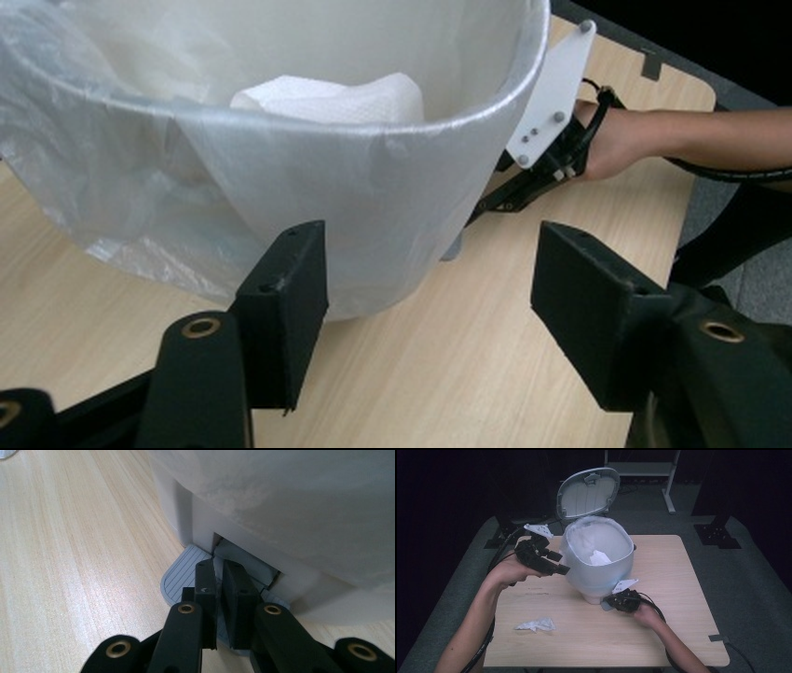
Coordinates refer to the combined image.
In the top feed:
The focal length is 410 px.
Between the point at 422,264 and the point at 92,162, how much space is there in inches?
5.48

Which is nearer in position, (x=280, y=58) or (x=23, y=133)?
(x=23, y=133)

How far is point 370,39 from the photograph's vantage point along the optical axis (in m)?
0.27

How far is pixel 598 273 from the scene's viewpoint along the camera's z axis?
77 mm

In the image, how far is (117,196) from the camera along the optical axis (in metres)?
0.16

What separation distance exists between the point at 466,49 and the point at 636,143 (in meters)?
0.18

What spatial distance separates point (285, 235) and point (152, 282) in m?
0.31

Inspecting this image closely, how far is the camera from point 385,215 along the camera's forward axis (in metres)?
0.15

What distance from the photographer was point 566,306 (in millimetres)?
89

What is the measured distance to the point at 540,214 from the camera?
0.40 meters

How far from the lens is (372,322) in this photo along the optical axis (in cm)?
34.5

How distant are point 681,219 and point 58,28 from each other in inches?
19.65

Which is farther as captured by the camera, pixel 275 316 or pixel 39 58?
pixel 39 58

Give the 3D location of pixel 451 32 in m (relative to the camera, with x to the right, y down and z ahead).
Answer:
(0.035, -0.121, 0.255)

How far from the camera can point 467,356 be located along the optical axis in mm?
339

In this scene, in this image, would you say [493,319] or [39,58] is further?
[493,319]

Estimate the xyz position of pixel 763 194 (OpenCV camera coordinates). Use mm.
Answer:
(415, -33, 456)
